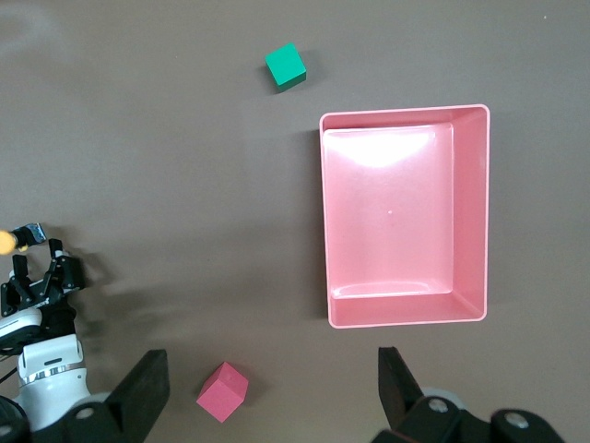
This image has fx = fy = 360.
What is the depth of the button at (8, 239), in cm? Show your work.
Actual span: about 3.8 cm
Edges: (8, 231), (8, 254)
Span in pixels = 254 - 231 = 23 px
Depth = focal length * actual span / span in pixels = 360 * 3.8 / 23 = 59.5 cm
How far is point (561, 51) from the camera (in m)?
0.577
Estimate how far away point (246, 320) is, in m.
0.656
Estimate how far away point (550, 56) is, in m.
0.579
